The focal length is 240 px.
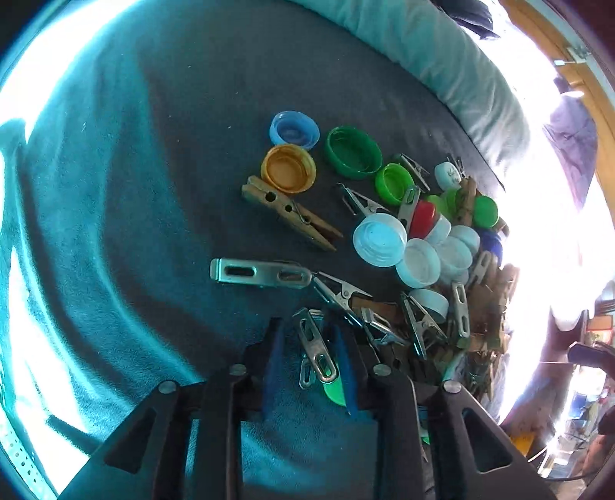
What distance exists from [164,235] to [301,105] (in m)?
0.16

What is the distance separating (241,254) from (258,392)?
9.3 centimetres

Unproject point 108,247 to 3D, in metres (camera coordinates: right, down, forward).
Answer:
(-0.129, -0.011, 0.112)

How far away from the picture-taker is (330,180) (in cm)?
18.0

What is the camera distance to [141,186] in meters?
0.12

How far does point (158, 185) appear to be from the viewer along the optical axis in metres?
0.13

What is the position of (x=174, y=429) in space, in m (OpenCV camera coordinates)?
(-0.041, 0.050, 0.049)

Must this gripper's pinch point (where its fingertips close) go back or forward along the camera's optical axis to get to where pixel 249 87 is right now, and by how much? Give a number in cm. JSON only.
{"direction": "forward", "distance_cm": 2.8}

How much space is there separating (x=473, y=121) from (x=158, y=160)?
384mm

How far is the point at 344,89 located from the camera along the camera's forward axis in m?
0.19

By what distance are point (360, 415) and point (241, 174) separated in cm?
15.4

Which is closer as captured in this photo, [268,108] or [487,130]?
[268,108]

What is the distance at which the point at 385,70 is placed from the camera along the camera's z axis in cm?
22.5

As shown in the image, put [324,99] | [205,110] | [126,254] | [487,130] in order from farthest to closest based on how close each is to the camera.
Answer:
[487,130]
[324,99]
[205,110]
[126,254]

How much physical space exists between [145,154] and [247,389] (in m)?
0.16

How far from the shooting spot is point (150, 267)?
0.12 meters

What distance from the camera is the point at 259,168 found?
15.5 centimetres

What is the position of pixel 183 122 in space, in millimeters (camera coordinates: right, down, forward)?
(-95, -107, 137)

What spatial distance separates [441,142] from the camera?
23.4 centimetres

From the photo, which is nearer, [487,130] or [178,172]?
[178,172]

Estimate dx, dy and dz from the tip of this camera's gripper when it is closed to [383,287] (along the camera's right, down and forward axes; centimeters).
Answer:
(5.8, -1.7, 4.4)

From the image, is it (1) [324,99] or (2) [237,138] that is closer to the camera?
(2) [237,138]

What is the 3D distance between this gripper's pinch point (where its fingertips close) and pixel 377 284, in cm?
7.0

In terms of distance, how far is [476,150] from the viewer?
0.27 metres

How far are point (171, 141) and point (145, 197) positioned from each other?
0.153 ft

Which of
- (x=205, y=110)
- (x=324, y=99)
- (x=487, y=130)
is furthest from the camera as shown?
(x=487, y=130)

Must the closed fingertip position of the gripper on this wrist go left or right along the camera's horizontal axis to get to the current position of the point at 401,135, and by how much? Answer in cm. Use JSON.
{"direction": "right", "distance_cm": 10.1}
